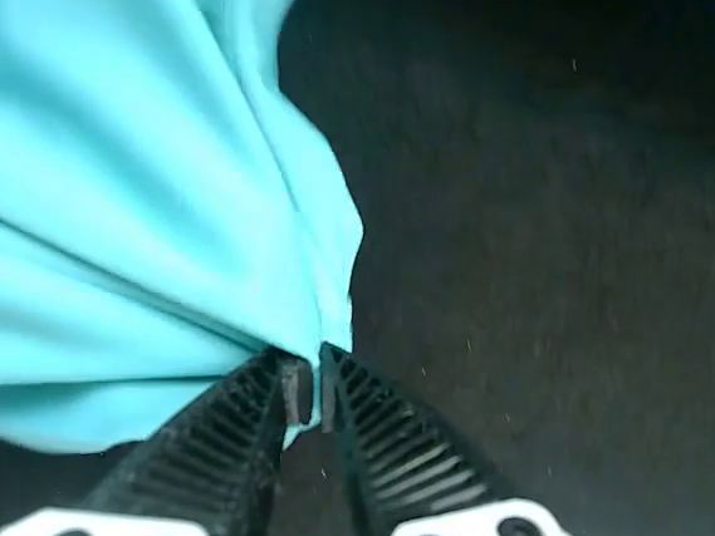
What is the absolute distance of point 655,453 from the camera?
20.9 cm

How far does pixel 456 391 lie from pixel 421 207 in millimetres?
64

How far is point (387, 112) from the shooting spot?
17.6 centimetres

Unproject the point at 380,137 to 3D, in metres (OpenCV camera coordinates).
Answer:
(0.007, -0.041, 0.177)

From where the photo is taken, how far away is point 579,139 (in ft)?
0.60

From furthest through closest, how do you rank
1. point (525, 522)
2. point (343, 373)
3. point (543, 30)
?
point (543, 30), point (343, 373), point (525, 522)

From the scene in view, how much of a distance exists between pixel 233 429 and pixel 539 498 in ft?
0.49

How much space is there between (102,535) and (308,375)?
0.188 feet

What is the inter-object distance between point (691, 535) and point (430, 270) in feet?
0.47

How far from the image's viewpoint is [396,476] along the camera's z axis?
91 millimetres

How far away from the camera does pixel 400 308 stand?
18.9 cm

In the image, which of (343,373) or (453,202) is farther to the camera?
(453,202)

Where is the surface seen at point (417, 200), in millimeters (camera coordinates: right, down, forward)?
(19, -22, 182)

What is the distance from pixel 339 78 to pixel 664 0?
0.10 meters

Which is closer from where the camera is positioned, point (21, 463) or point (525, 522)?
point (525, 522)

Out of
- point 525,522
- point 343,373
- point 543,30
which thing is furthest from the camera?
point 543,30

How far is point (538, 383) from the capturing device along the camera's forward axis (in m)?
0.20

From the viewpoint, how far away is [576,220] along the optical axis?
189 mm

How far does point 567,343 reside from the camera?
0.20m

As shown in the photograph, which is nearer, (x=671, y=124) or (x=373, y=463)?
(x=373, y=463)

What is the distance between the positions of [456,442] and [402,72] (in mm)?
118

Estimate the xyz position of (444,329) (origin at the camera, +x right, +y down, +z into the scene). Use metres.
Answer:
(0.029, 0.021, 0.192)

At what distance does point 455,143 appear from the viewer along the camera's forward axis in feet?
0.59
